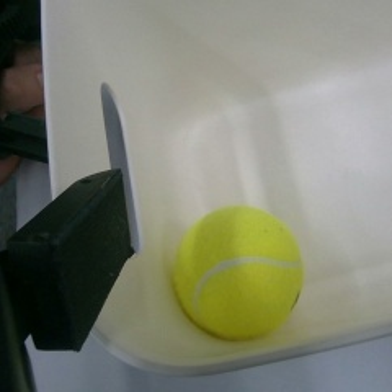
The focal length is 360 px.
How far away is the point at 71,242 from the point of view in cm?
7.2

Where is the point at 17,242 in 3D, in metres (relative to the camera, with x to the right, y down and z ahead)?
(-0.032, 0.008, 0.067)

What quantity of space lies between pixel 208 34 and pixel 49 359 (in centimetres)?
23.1

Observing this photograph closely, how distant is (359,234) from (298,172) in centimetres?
5.9

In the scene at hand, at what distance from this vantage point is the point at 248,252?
0.18 metres

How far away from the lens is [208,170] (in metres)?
0.26

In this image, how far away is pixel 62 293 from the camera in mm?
70

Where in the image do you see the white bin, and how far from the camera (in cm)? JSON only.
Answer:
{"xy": [386, 123], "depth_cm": 24.2}

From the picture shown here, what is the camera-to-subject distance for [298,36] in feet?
0.75

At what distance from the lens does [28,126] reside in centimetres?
17.0

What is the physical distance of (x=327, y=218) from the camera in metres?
0.23

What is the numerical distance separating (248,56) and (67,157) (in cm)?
15.8

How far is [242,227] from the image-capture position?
18.4 cm

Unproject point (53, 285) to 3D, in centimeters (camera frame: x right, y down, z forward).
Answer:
(-2.6, 1.7, 7.0)

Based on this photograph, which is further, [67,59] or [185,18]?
[185,18]

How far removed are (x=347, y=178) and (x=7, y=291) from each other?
0.22m

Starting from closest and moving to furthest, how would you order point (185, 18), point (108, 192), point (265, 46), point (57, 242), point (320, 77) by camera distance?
1. point (57, 242)
2. point (108, 192)
3. point (185, 18)
4. point (265, 46)
5. point (320, 77)

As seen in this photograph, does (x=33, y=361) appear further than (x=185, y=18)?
Yes
